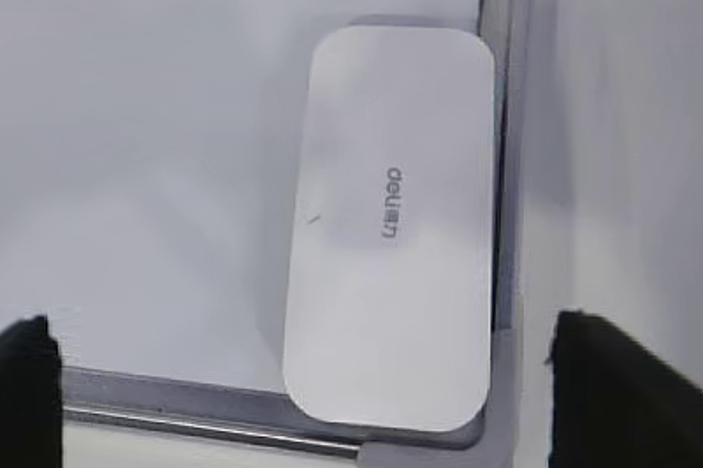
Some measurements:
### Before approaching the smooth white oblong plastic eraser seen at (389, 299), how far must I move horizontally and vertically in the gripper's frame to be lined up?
2.9 cm to the right / 6.7 cm down

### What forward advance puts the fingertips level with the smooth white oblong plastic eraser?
12.5 cm

